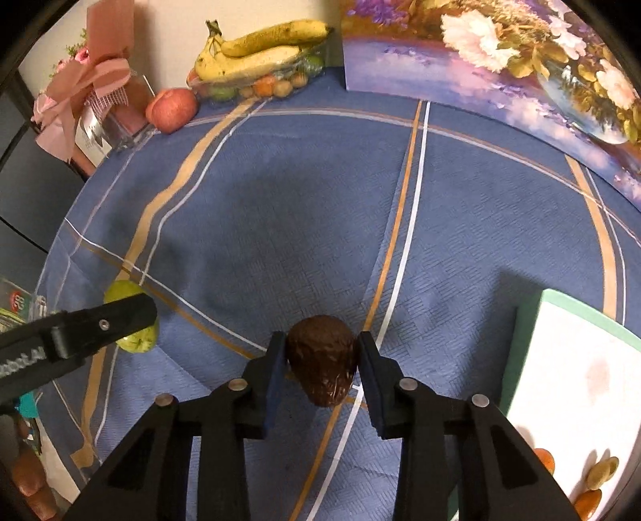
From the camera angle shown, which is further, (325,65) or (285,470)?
(325,65)

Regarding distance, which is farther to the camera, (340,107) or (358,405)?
(340,107)

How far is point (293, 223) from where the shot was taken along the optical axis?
0.17m

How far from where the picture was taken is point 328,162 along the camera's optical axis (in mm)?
184

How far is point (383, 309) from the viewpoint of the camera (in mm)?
136

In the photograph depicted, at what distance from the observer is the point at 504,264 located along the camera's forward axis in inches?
5.03

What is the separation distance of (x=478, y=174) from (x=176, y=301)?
0.26 meters

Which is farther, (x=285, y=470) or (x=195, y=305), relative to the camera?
(x=195, y=305)

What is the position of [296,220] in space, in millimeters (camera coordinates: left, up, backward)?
(16, 38, -168)

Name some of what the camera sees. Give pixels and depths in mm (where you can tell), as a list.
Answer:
- dark brown fruit (322,364): 97 mm
- white tray (533,305)
- red apple (171,108): 248 mm
- flower painting (500,68)

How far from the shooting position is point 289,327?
5.57 inches

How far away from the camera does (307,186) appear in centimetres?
17.8

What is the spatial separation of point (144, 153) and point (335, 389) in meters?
0.42

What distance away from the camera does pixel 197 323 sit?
0.15 m

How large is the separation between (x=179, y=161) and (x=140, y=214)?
0.259ft

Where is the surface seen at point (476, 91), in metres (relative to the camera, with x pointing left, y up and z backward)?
(-0.172, 0.201, -0.170)

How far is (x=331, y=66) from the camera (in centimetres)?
27.9

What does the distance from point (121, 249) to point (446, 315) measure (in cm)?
30.1
